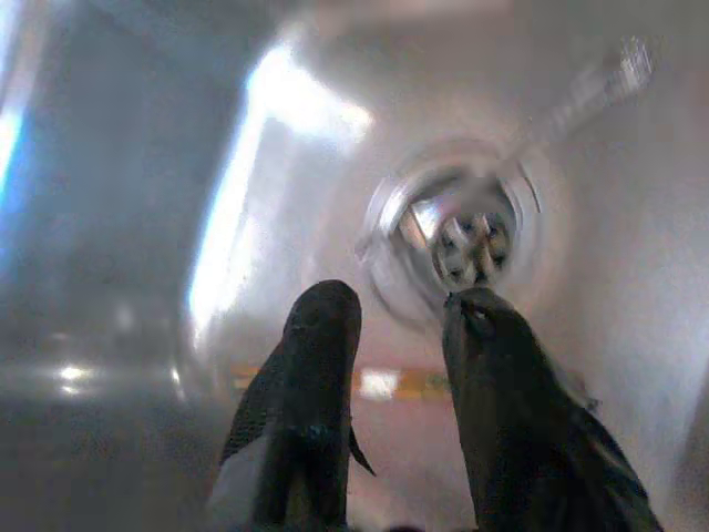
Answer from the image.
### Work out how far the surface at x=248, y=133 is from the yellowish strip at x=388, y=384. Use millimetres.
About 204 millimetres apart.

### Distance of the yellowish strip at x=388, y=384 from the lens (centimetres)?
Depth: 24.1 centimetres.

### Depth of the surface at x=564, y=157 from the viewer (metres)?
The camera is 0.220 metres from the surface at x=564, y=157.

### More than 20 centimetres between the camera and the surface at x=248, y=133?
yes

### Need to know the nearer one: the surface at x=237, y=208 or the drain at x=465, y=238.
the drain at x=465, y=238

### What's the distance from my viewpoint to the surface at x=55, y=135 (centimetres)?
I'd estimate 25.2 centimetres.

